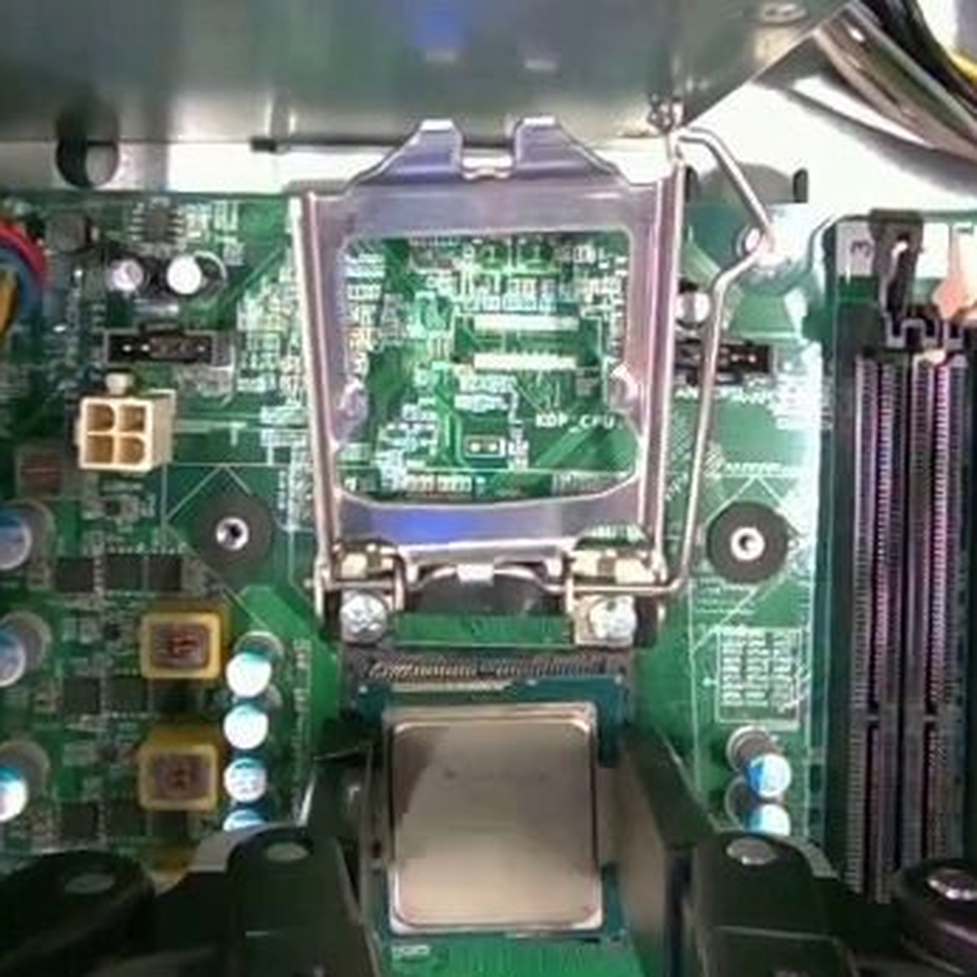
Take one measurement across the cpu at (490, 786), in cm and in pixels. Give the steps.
Physical size ≈ 3.2 cm
Edge pixels: (489, 703), (493, 932)
Size in pixels = √((493 - 489)² + (932 - 703)²) = 229 px
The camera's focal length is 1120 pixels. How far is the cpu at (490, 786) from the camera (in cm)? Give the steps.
Distance = focal length · physical size / size in pixels = 1120 · 3.2 / 229 = 15.7 cm
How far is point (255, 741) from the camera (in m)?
0.15
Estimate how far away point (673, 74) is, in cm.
12.0
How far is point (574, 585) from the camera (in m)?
0.16
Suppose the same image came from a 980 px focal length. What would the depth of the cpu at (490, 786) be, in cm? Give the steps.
Distance = focal length · physical size / size in pixels = 980 · 3.2 / 229 = 13.7 cm
